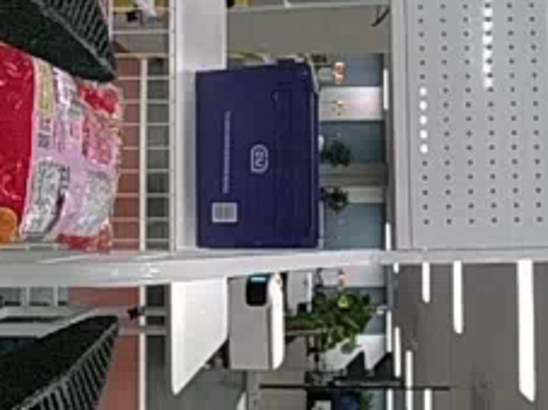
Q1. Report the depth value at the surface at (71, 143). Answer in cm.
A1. 42 cm

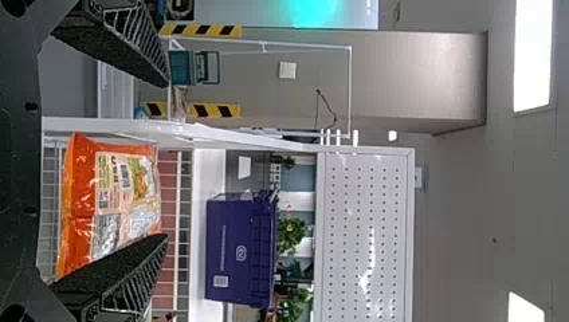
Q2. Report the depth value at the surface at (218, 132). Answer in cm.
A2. 36 cm

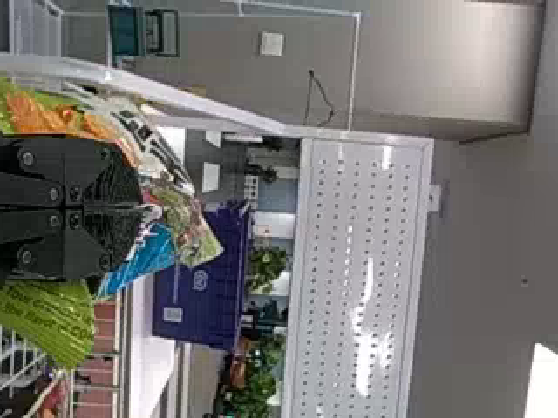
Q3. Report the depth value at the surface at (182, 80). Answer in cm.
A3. 222 cm

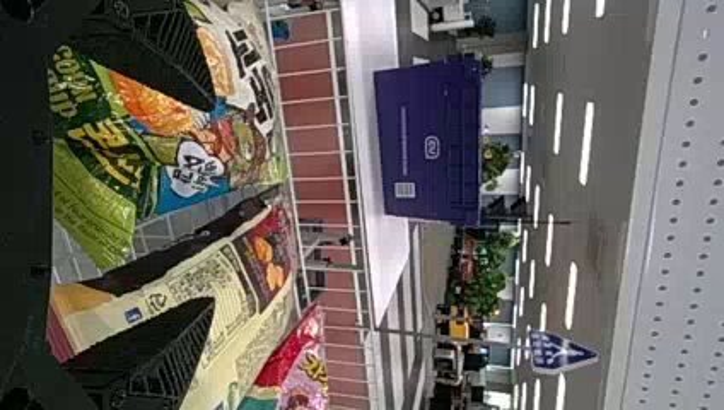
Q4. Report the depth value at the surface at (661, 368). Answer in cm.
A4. 35 cm

